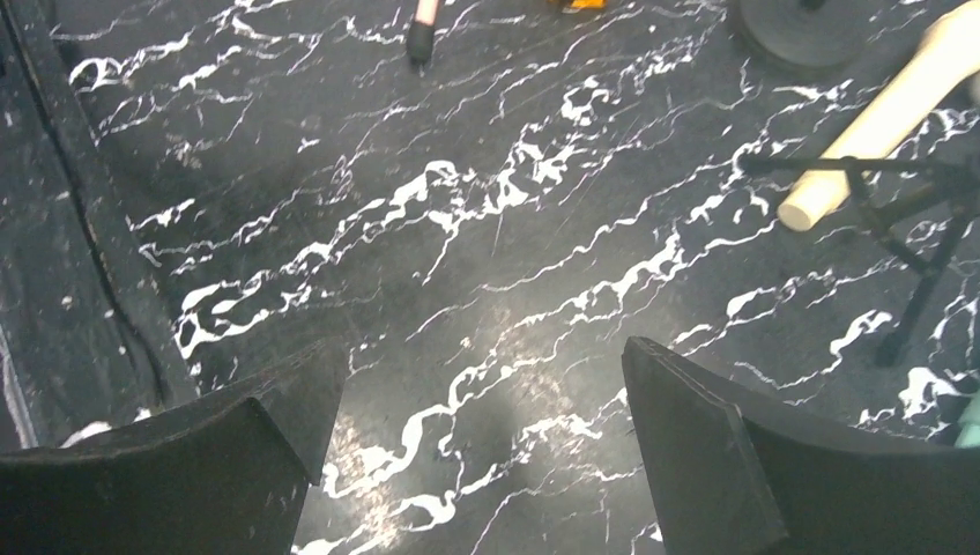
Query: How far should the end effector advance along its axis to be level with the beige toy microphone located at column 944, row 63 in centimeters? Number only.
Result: 26.5
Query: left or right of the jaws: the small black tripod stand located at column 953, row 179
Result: right
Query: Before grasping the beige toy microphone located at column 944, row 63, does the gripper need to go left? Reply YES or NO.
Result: NO
